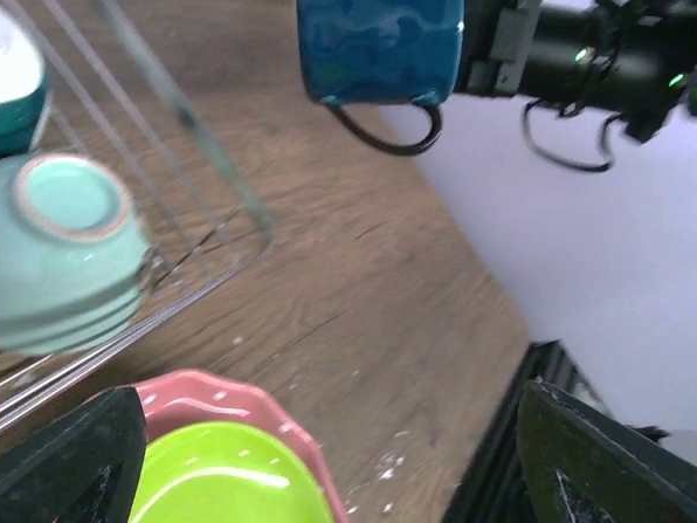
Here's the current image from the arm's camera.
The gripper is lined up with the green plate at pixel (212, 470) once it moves 3 inches to the left and 6 inches down.
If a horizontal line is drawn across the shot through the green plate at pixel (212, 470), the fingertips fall above it.
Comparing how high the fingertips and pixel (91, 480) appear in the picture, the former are higher.
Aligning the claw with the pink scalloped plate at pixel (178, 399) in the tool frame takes 3 inches to the left and 5 inches down.
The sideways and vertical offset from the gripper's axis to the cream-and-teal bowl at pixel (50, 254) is 5 inches to the left and 1 inch down.
